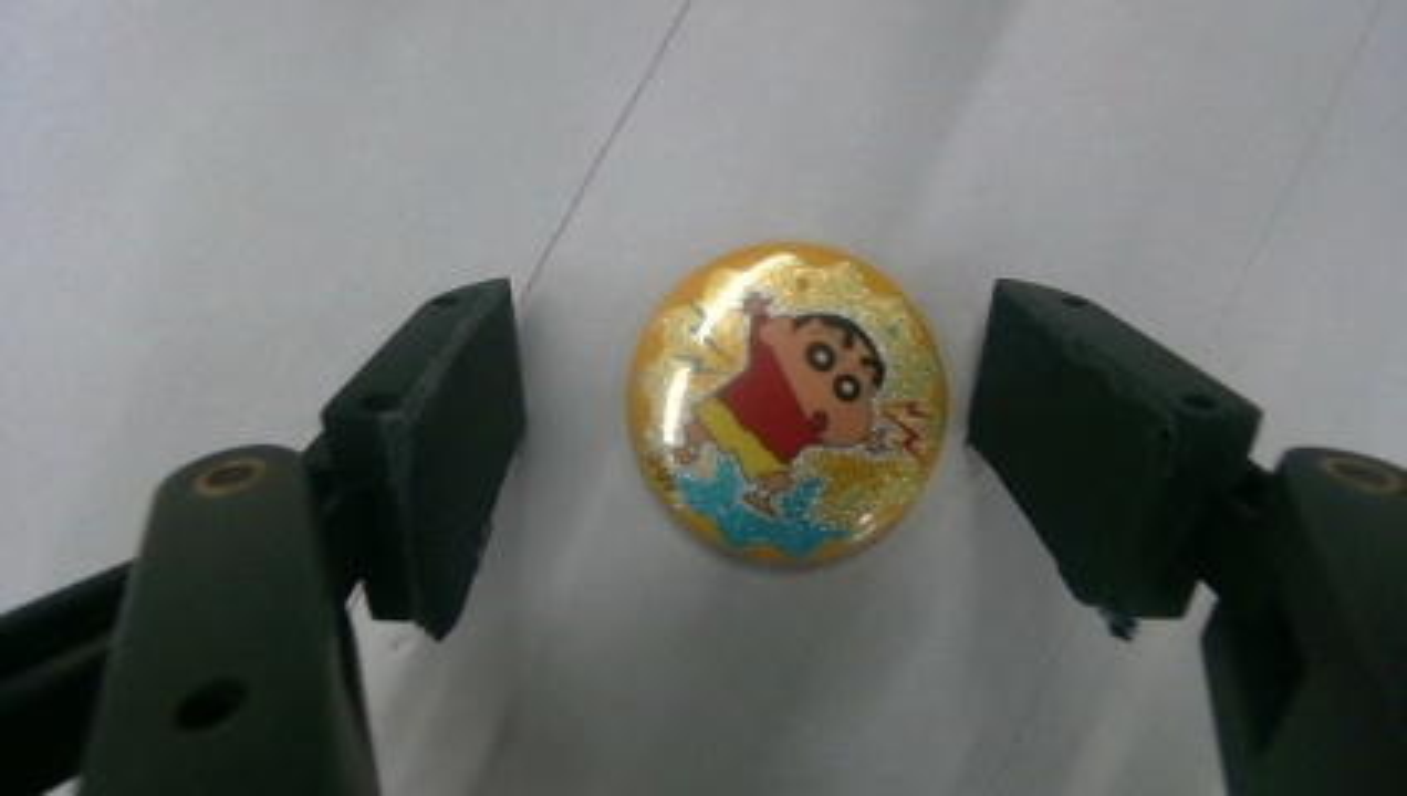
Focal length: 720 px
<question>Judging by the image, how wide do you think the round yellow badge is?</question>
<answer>Around 44 mm</answer>
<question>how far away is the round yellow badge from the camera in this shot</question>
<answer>Around 98 mm</answer>
